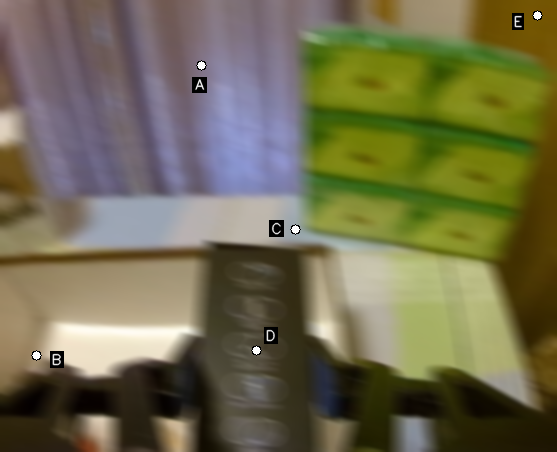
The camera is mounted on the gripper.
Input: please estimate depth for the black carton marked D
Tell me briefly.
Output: It's 0.116 m away.
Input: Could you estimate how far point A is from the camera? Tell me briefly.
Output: The depth is 1.265 m.
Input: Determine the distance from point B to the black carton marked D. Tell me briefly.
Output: About 0.389 m.
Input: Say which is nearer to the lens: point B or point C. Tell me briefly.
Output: It's point B.
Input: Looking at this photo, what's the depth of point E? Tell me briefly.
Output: It's about 0.361 m away.
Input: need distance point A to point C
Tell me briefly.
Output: Approximately 0.979 m.
